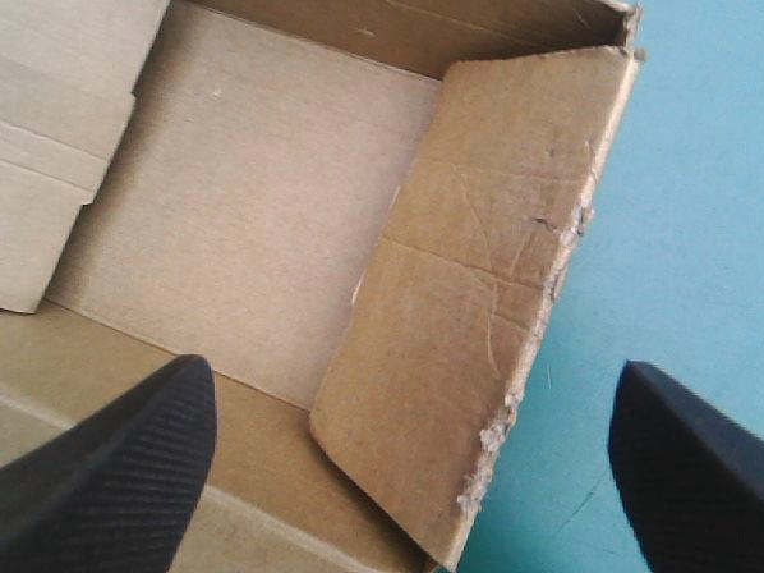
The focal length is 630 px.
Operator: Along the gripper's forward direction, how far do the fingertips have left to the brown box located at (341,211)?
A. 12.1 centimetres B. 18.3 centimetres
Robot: B
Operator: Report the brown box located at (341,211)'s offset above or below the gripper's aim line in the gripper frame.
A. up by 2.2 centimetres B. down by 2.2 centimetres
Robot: B
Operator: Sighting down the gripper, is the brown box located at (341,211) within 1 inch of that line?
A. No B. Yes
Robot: A
